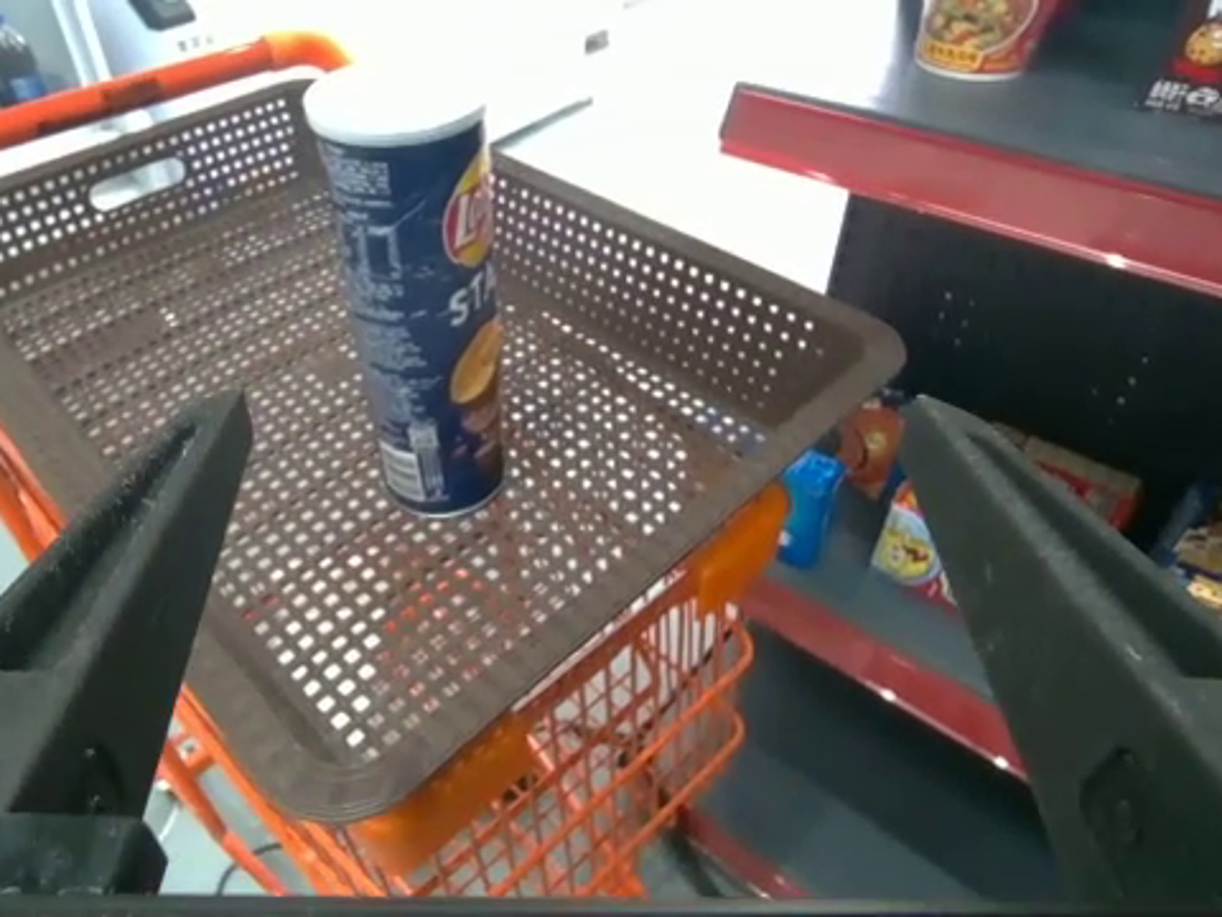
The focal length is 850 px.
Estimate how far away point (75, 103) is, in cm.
62.9
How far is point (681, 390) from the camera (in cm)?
52.3
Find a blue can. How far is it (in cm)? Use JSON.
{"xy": [398, 128], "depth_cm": 30.7}
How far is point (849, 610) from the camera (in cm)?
78.0
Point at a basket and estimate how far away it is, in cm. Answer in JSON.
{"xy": [393, 620], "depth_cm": 41.6}
